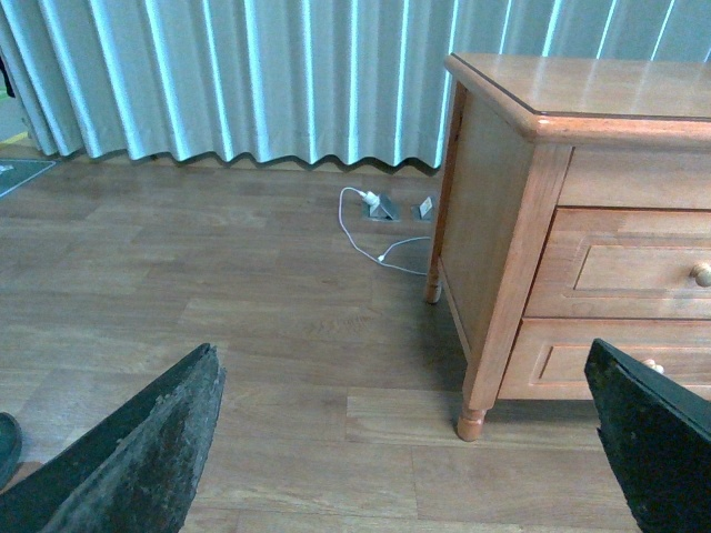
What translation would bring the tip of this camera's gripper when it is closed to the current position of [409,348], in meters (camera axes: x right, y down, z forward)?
(0.101, 0.131, 0.795)

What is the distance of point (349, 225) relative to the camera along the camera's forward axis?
1334 millimetres

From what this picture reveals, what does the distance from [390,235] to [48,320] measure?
0.862 m

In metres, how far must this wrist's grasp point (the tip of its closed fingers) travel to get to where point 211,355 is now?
0.041

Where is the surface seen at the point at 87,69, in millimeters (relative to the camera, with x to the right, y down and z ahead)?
(-919, -698, 1505)

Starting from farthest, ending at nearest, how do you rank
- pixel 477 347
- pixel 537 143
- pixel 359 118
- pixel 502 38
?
pixel 359 118 > pixel 502 38 > pixel 477 347 > pixel 537 143

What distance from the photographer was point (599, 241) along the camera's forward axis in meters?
0.483

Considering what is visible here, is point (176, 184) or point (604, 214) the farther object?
point (176, 184)

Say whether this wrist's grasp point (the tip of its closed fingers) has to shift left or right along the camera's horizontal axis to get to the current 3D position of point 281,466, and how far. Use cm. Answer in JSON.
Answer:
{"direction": "left", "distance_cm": 12.1}

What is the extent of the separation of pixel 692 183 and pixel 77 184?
1.738m

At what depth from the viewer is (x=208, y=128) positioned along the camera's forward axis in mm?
1625

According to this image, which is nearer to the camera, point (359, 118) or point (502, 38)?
point (502, 38)

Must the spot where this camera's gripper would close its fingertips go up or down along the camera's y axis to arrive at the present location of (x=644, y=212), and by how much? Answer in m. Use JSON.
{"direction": "up", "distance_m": 0.085}

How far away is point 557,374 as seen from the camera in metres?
0.605

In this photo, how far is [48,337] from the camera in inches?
35.43

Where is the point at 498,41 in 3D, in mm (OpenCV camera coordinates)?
(461, -745, 1416)

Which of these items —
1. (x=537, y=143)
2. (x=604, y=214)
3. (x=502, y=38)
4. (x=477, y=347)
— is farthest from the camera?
(x=502, y=38)

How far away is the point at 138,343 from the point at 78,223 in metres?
0.634

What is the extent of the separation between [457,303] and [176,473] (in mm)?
710

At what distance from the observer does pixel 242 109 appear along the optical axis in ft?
5.199

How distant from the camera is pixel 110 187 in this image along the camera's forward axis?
1.538 metres

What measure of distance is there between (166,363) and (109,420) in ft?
2.790

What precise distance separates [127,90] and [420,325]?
1.344 m

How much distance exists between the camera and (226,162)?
5.546 feet

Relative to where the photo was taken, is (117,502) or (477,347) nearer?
(117,502)

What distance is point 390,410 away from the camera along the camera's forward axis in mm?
763

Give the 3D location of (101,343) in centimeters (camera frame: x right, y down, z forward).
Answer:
(-51.2, 14.3, 88.8)
